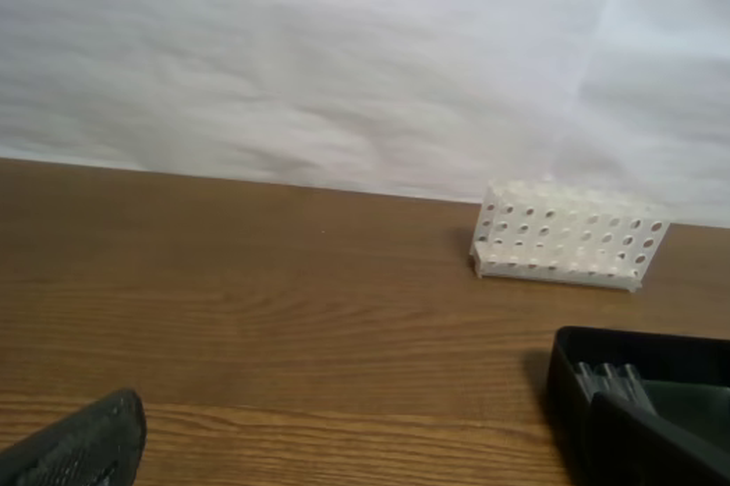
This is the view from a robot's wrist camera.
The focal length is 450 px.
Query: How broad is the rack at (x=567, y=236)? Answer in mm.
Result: about 100 millimetres
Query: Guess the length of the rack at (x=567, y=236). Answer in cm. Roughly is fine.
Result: about 19 centimetres
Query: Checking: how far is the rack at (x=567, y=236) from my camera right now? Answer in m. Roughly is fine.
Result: about 0.46 metres
